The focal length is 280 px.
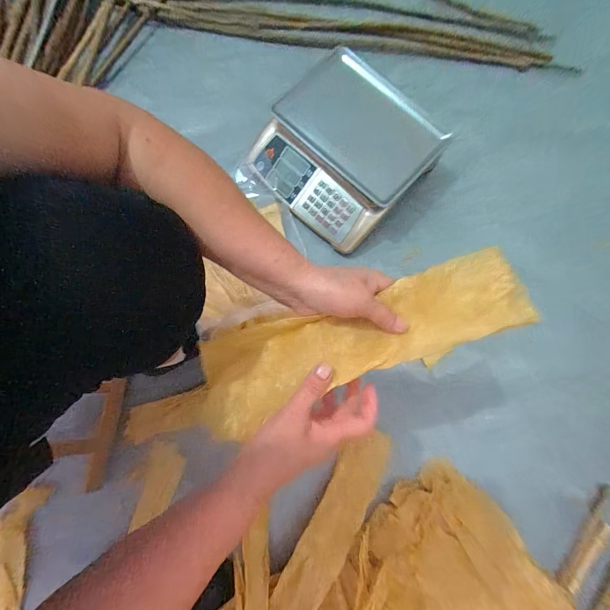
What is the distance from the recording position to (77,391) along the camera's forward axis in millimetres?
297

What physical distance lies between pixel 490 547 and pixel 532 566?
0.080 meters

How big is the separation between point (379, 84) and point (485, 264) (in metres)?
0.605

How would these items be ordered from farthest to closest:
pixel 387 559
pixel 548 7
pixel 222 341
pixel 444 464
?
pixel 548 7 → pixel 444 464 → pixel 387 559 → pixel 222 341

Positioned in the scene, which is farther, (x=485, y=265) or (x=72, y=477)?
(x=72, y=477)

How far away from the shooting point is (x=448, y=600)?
51.9cm

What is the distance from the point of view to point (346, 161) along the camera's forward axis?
905 mm

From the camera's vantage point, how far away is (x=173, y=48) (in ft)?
2.655

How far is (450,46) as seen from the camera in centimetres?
78.0

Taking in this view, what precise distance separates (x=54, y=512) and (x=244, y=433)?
529 millimetres

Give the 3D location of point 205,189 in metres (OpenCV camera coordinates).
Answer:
(-0.090, -0.104, 0.257)

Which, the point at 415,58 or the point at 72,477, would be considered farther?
the point at 415,58

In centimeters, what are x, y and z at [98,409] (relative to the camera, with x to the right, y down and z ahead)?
(-41.4, 20.9, 56.9)

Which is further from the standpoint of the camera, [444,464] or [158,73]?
[158,73]

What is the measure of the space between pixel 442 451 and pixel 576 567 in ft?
1.035

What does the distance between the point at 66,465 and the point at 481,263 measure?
770 millimetres

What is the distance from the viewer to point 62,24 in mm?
936

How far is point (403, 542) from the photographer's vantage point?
0.517 meters

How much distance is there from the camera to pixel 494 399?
62.1 centimetres

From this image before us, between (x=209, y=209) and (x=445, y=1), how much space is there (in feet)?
3.240

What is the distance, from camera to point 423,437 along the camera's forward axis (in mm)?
593

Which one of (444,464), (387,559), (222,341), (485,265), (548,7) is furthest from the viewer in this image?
(548,7)

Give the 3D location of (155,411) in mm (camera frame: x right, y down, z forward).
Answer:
(-308, 220, 586)
